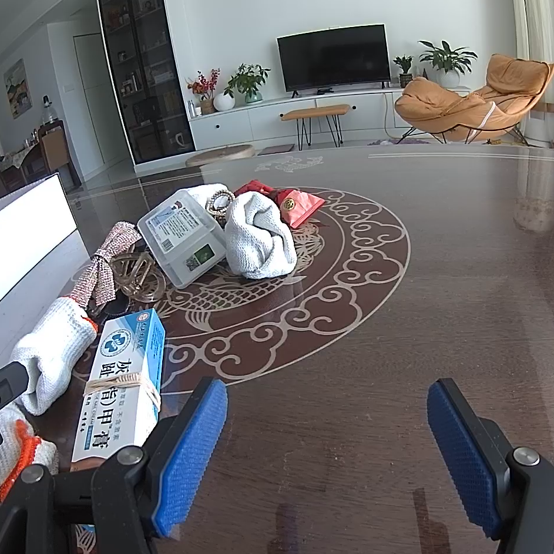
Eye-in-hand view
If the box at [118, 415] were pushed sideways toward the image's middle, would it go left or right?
Right
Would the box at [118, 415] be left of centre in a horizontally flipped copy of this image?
No
